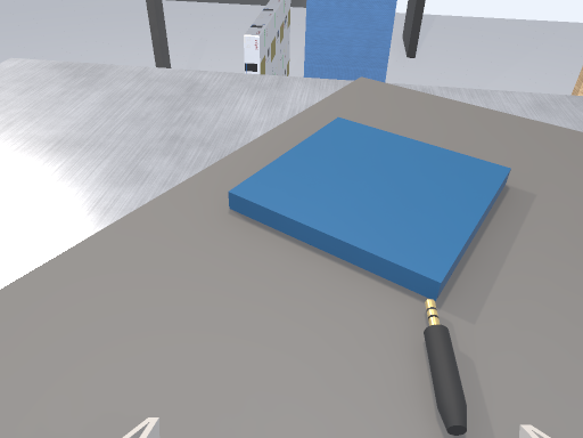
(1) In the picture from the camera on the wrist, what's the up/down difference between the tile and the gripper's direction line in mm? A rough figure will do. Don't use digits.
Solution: Up fifty millimetres
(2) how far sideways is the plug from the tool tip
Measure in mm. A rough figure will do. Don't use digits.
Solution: Right thirty-three millimetres
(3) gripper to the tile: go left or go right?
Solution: Right
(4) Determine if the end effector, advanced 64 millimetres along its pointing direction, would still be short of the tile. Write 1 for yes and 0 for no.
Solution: 1
